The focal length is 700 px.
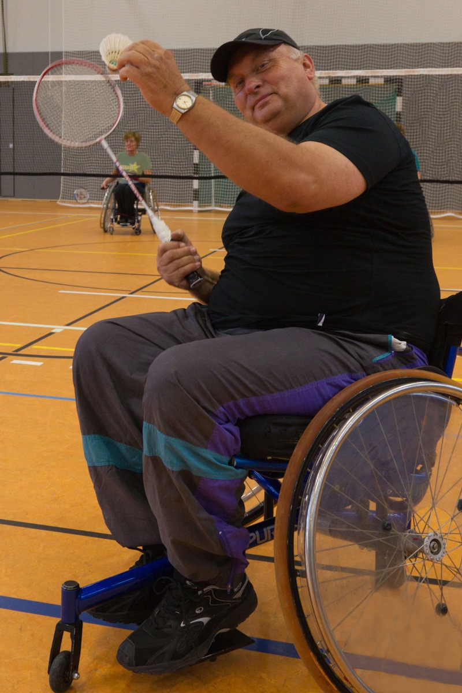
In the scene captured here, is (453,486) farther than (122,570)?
No

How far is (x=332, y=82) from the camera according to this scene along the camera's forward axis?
34.9 feet

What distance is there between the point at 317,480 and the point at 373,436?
15cm

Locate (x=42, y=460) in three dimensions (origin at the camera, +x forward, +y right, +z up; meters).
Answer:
(2.36, -0.64, -0.39)

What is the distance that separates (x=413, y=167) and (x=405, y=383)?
1.65 ft

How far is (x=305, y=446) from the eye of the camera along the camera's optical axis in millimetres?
1153

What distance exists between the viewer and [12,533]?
6.26 ft

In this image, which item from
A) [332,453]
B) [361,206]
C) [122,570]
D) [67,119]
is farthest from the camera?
[67,119]

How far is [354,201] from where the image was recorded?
140 cm

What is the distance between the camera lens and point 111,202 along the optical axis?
346 inches

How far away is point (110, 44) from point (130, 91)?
33.8 feet

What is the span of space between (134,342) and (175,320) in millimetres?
162

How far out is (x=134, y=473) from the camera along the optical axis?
1.51 metres

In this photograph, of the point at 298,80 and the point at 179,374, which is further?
the point at 298,80

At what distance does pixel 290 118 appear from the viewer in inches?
65.2

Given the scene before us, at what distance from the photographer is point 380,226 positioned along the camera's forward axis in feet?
4.68

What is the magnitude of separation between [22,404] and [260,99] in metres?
1.72

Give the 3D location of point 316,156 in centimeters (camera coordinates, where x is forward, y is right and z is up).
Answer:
(125, 15, 34)

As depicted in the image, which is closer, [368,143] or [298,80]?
[368,143]

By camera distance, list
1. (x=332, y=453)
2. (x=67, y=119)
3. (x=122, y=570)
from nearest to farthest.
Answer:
(x=332, y=453) < (x=122, y=570) < (x=67, y=119)

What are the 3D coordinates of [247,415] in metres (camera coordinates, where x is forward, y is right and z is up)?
(1.26, 0.03, -0.12)

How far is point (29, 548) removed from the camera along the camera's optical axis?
184cm

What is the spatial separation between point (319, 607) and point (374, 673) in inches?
8.1
